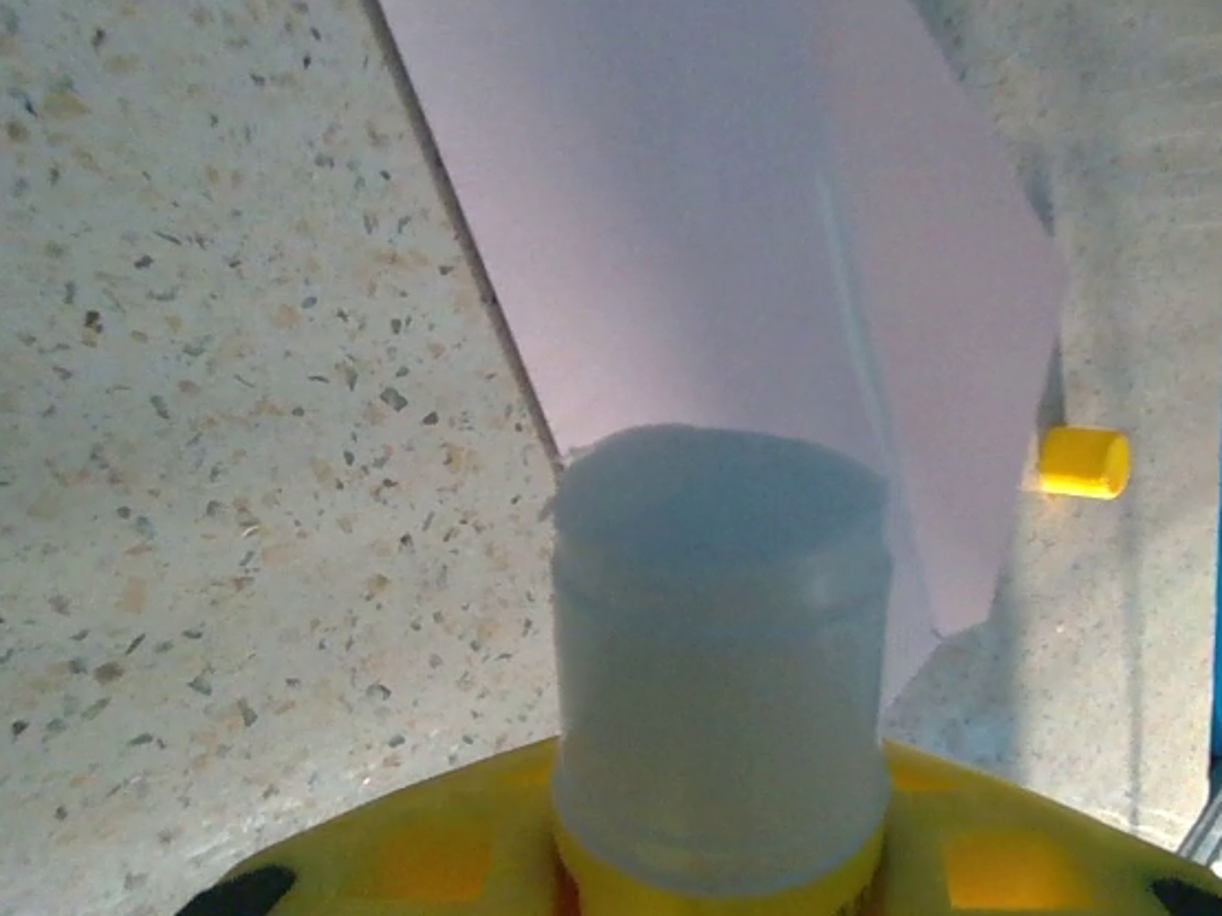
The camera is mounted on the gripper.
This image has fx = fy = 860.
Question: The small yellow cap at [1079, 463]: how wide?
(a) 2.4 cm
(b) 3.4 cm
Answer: (b)

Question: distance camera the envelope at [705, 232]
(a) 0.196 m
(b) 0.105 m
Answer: (a)

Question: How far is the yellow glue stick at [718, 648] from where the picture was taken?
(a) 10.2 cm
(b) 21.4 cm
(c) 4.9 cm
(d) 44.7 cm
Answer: (c)

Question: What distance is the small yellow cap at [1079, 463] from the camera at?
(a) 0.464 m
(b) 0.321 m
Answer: (b)

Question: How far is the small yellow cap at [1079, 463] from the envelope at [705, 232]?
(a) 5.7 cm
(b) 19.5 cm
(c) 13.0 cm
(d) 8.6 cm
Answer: (b)

